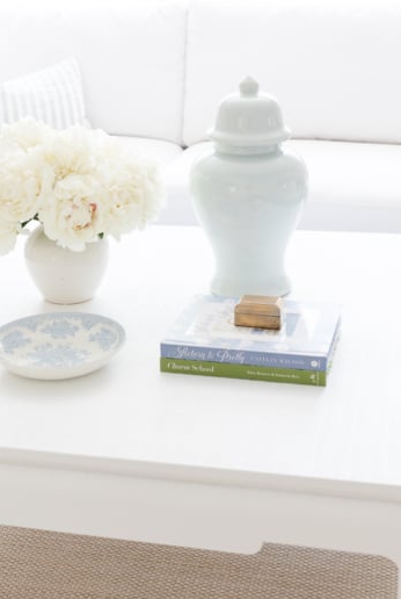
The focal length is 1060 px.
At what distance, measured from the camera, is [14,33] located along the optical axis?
292 centimetres

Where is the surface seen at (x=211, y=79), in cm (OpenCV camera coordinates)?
(3, -59, 282)

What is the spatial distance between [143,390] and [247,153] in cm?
44

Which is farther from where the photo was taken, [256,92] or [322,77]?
[322,77]

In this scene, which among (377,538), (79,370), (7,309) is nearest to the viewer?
(377,538)

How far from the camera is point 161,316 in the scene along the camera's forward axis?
1.64 metres

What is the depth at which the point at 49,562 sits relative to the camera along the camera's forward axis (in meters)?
1.71

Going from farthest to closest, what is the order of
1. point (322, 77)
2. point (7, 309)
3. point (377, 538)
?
point (322, 77), point (7, 309), point (377, 538)

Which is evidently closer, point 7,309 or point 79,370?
point 79,370

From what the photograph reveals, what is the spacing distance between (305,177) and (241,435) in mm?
532

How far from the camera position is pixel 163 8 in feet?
9.54

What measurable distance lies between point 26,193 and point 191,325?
1.00 ft

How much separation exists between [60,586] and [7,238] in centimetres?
54

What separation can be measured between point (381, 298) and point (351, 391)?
0.34 meters

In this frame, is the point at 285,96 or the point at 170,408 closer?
the point at 170,408

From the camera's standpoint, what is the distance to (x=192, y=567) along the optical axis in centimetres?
170

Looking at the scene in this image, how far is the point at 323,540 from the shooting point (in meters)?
1.21

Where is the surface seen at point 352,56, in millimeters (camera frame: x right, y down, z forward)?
(389, -620, 2708)

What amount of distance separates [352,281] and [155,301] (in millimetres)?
329

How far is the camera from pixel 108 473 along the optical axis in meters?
1.25

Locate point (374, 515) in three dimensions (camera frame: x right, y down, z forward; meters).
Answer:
(0.19, 0.24, 1.19)

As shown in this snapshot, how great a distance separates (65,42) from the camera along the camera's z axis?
2904 mm

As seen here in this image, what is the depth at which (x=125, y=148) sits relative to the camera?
1.63 m
